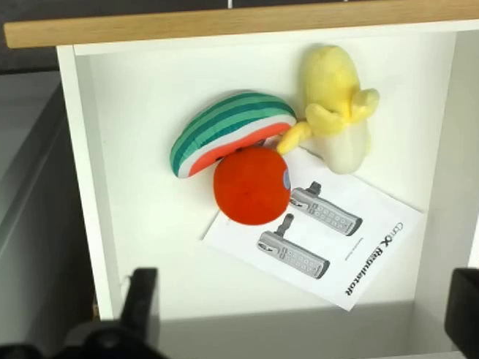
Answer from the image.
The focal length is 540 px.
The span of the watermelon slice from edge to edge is 4.9 cm.
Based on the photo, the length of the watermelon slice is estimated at 12.5 cm.
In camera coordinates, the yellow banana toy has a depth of 50.5 cm.
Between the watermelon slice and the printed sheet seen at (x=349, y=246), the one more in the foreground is the watermelon slice.
